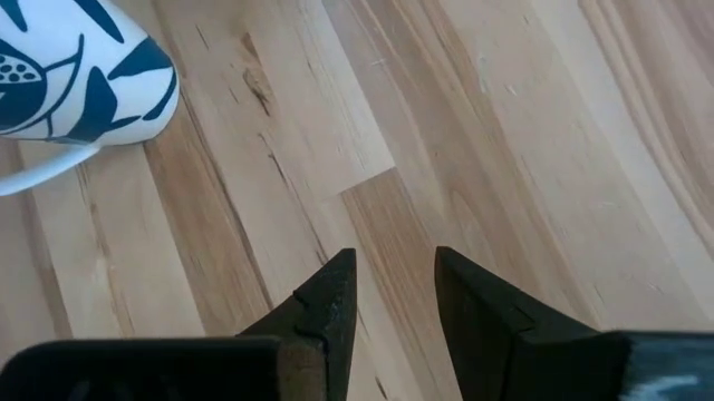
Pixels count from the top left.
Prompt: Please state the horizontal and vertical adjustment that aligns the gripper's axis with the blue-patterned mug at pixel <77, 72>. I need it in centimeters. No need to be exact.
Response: 13 cm left and 5 cm up.

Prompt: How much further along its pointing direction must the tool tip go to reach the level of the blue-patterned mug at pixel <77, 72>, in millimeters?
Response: 59 mm.

